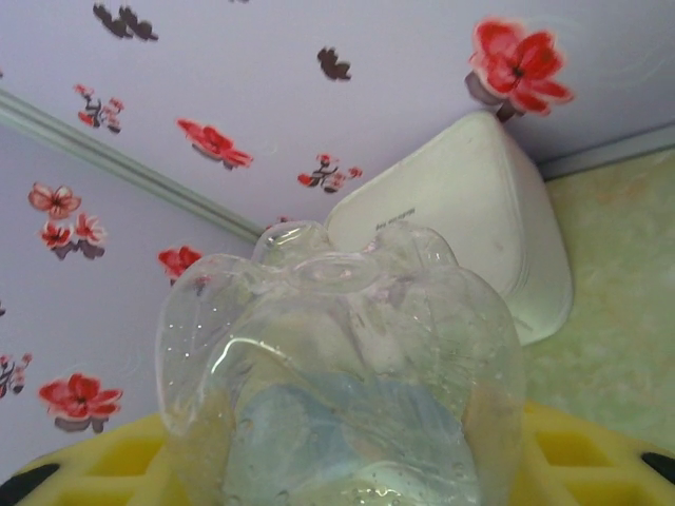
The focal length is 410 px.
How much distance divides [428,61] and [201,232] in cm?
57.0

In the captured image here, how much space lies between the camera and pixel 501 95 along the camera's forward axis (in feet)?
1.296

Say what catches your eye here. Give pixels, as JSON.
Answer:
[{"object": "held bottle", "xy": [348, 358]}]

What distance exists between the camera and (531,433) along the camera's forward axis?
0.069 metres

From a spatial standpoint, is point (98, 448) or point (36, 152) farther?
point (36, 152)

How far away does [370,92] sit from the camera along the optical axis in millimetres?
437

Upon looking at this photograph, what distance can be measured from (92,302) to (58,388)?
140 mm

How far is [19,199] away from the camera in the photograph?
0.633m

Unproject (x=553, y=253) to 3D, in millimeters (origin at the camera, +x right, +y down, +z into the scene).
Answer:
(182, 0, 349)

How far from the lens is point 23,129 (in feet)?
2.103

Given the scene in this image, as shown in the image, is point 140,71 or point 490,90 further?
point 140,71

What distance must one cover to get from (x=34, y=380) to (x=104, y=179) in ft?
1.112

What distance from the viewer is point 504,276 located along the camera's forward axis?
30.8 cm

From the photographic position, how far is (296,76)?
1.459ft

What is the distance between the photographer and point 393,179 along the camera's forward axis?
0.475m

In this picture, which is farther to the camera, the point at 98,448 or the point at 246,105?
the point at 246,105

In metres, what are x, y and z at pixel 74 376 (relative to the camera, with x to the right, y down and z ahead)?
(-0.425, 0.197, 0.649)

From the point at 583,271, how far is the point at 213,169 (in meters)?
0.555
